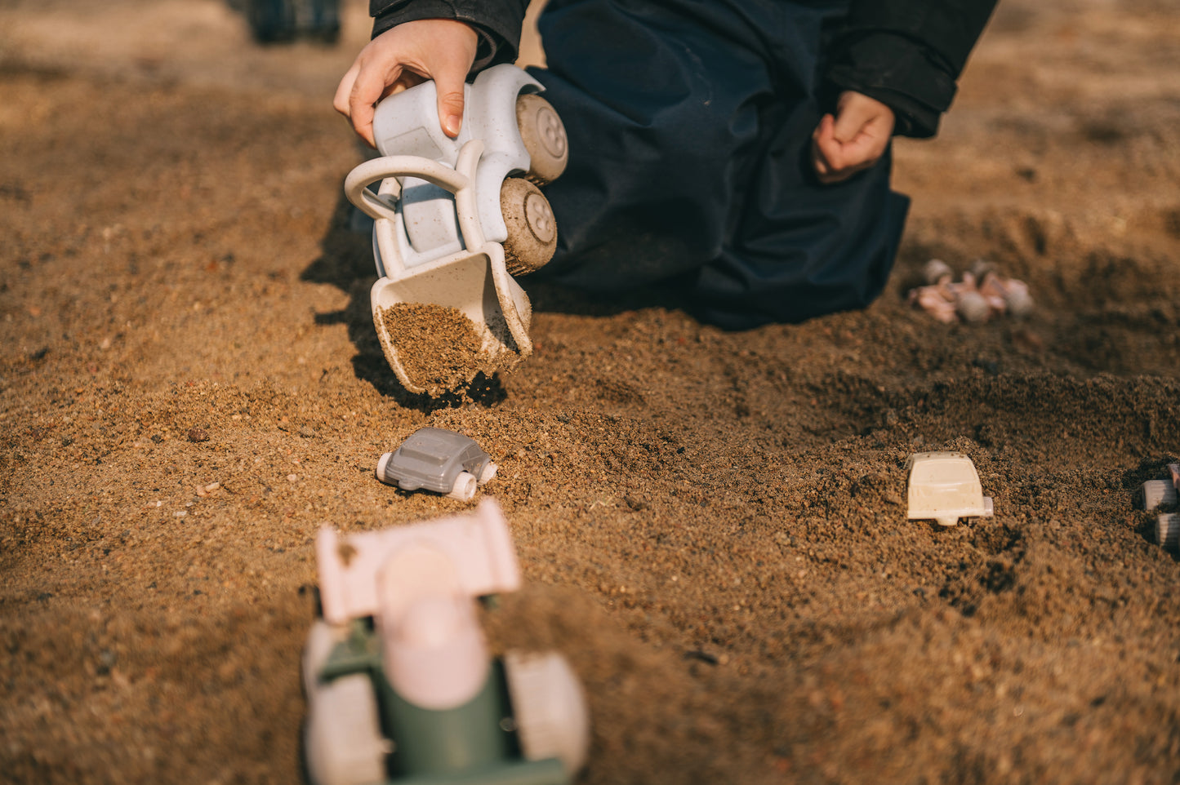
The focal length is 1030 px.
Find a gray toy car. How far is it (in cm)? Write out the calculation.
Position in the image: (437, 463)
Edges: (378, 461), (495, 466)
Span in pixels = √((495 - 378)² + (466 - 461)²) = 117 px
Physical span ≈ 7.1 cm
Depth = focal length × physical span / span in pixels = 1030 × 7.1 / 117 = 62.5 cm
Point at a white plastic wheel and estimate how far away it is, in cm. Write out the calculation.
Position in the image: (548, 708)
Edges: (525, 653), (573, 773)
Span in pixels = √((573 - 525)² + (773 - 653)²) = 129 px
Physical span ≈ 5.4 cm
Depth = focal length × physical span / span in pixels = 1030 × 5.4 / 129 = 43.1 cm
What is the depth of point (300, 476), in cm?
65.1
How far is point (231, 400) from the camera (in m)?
0.73
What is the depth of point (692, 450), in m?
0.71
